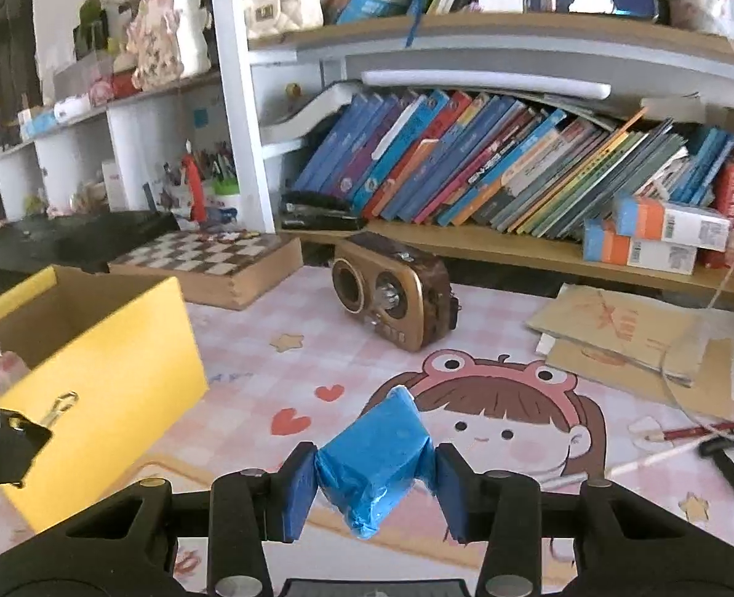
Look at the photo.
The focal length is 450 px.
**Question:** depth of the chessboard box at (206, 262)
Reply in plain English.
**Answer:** Maybe 58.1 cm.

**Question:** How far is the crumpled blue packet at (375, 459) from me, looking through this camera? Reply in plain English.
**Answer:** The camera is 12.4 cm from the crumpled blue packet at (375, 459).

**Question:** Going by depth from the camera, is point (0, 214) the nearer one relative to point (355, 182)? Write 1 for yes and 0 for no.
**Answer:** 0

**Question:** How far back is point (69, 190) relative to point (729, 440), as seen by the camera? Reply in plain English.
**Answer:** Point (69, 190) sits 81.1 cm further back.

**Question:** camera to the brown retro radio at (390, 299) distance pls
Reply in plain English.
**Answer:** Close to 41.7 cm.

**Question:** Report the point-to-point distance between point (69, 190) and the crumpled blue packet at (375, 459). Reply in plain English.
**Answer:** Somewhere around 132.5 cm.

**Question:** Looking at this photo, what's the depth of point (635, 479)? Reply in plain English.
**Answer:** Roughly 26.6 cm.

